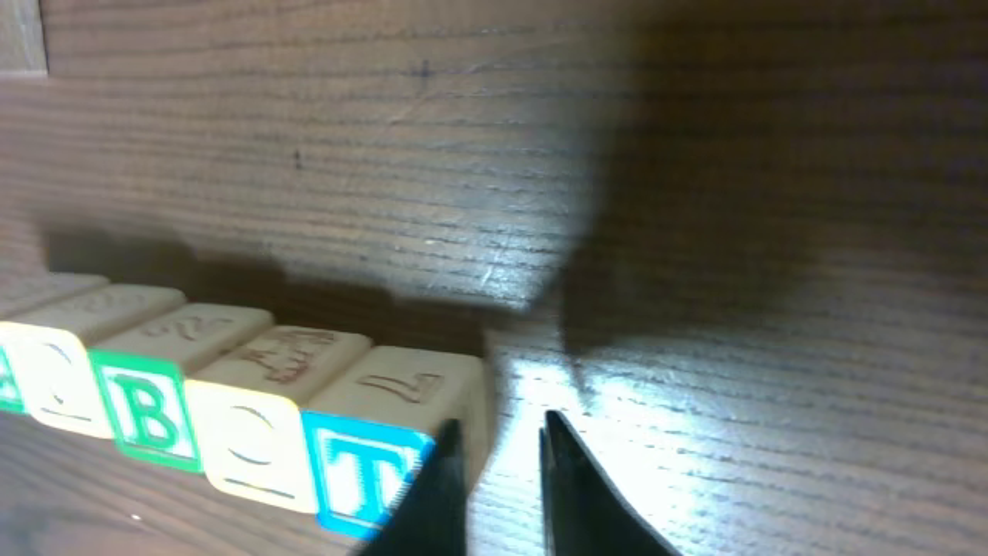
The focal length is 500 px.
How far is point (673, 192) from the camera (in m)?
0.093
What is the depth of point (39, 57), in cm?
13.0
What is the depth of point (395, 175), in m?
0.110
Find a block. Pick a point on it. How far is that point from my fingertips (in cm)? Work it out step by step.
Where the fingertips would meet: at (488, 460), depth ≈ 9.5 cm
Block: at (249, 391), depth ≈ 10.1 cm
Ahead = object depth - fingertip depth = 10.1 - 9.5 = 0.6 cm
Right of the fingertips ≈ -4.9 cm
Down from the fingertips ≈ -1.1 cm
Straight-line distance = sqrt(ahead^2 + right^2 + down^2) = sqrt(0.6^2 + (-4.9)^2 + (-1.1)^2) = 5.1 cm
